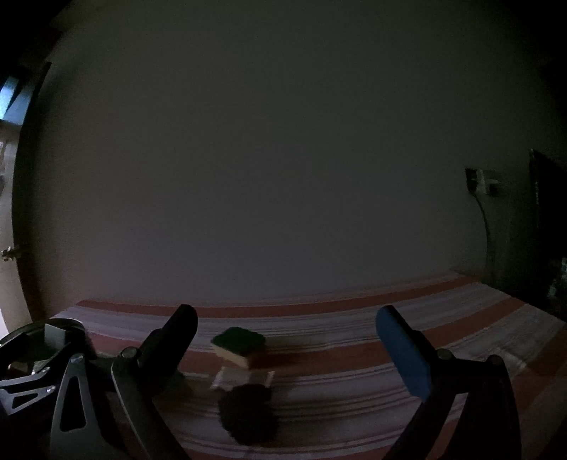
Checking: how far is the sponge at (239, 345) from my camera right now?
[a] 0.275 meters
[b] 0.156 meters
a
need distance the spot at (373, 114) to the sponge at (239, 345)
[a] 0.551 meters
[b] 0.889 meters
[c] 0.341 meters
a
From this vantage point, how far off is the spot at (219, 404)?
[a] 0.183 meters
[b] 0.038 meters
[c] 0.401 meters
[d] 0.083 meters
a
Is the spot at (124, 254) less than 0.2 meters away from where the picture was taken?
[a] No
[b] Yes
a
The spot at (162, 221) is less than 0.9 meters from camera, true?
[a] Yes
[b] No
a
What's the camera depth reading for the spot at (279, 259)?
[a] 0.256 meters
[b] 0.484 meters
b
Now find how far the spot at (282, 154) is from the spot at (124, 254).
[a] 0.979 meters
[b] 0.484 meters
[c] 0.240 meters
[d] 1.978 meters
b
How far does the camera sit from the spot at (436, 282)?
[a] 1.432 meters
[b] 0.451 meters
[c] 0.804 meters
b
